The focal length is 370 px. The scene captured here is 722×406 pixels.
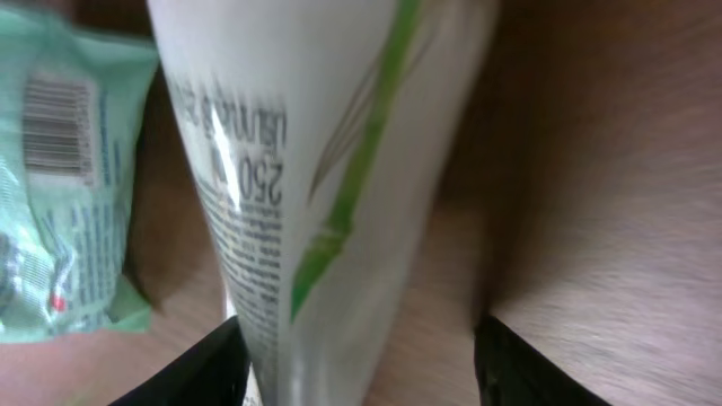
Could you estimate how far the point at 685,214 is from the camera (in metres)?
0.073

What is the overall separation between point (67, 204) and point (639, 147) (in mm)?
135

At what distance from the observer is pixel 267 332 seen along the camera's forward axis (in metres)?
0.078

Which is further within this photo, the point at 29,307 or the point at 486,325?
the point at 29,307

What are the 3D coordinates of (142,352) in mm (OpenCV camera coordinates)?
(-104, 73, 176)

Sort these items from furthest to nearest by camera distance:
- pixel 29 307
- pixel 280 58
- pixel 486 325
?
1. pixel 29 307
2. pixel 486 325
3. pixel 280 58

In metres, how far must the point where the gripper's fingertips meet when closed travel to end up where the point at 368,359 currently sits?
0.024

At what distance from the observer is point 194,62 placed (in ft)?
0.209

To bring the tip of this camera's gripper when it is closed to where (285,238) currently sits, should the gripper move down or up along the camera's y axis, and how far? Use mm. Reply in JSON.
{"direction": "up", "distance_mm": 28}

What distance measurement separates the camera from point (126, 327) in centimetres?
14.9

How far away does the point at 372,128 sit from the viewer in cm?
7.4

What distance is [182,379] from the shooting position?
0.206 feet

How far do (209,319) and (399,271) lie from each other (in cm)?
8.8

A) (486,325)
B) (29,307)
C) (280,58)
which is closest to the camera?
(280,58)

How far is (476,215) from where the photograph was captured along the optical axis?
89mm

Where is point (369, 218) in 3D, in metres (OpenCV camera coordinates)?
(0.003, 0.004, 0.083)

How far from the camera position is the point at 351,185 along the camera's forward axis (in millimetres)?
76

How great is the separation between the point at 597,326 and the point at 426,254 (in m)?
0.044

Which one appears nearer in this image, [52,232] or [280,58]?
[280,58]

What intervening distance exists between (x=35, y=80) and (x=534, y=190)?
0.118 metres

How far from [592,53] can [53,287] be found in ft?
0.501

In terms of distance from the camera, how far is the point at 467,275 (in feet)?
0.315

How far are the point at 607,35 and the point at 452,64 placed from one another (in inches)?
1.09

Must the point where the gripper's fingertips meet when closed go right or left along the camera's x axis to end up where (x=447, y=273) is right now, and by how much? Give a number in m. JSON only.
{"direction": "right", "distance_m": 0.024}

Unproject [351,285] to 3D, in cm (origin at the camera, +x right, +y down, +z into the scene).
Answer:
(-0.2, 2.0, 8.9)

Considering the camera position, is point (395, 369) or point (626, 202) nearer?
point (626, 202)

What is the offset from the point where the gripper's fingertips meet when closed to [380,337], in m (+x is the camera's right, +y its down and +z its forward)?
(0.007, 0.007, 0.018)
